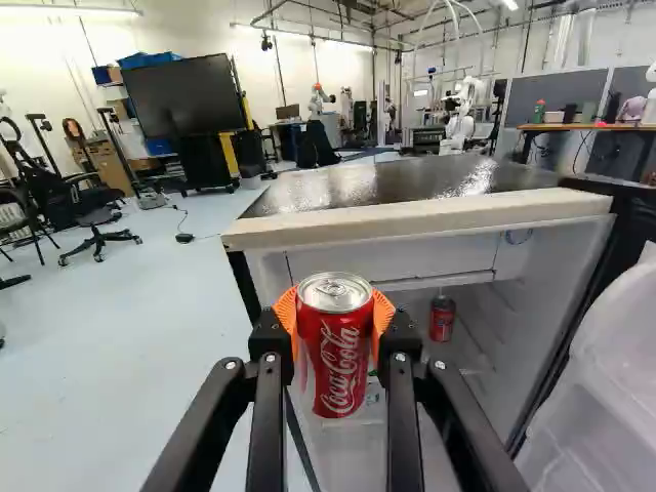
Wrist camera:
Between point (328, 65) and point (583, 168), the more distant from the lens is point (328, 65).
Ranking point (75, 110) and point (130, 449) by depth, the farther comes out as point (75, 110).
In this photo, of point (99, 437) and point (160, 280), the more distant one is point (160, 280).
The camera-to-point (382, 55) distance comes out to 6.83 m.
